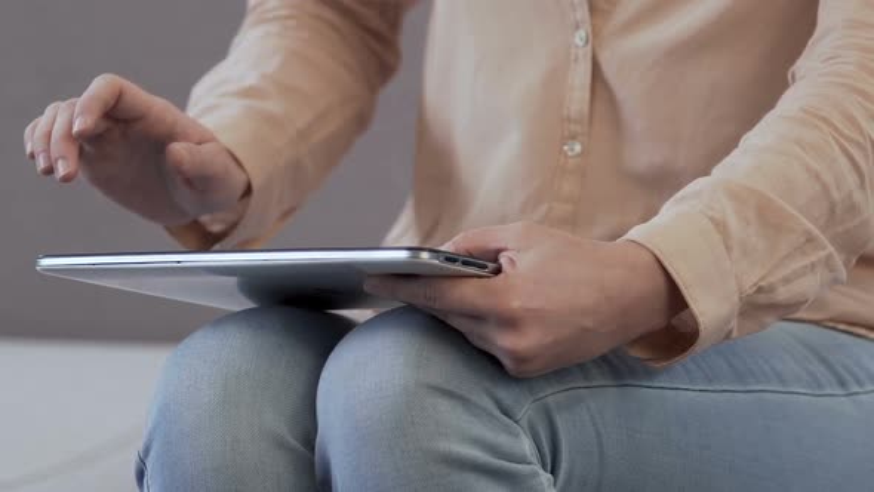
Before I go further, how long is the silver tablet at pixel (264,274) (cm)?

Approximately 24.7 centimetres

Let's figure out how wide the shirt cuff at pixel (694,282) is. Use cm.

Approximately 7.7 centimetres

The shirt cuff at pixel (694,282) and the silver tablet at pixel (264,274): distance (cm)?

Approximately 23.1 centimetres

